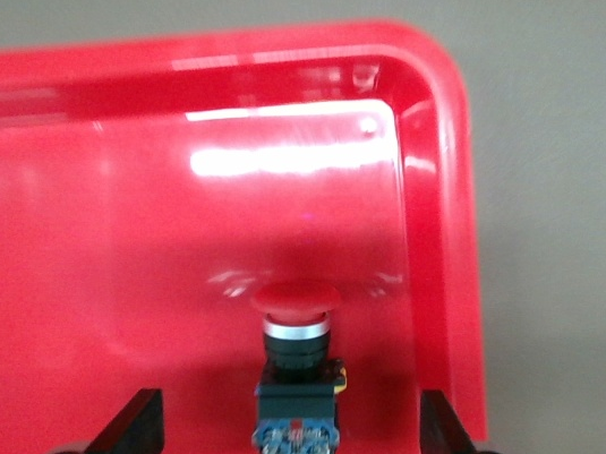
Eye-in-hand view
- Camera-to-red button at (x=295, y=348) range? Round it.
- 18cm
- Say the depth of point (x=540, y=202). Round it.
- 20cm
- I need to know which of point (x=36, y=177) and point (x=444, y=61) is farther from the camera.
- Point (x=36, y=177)
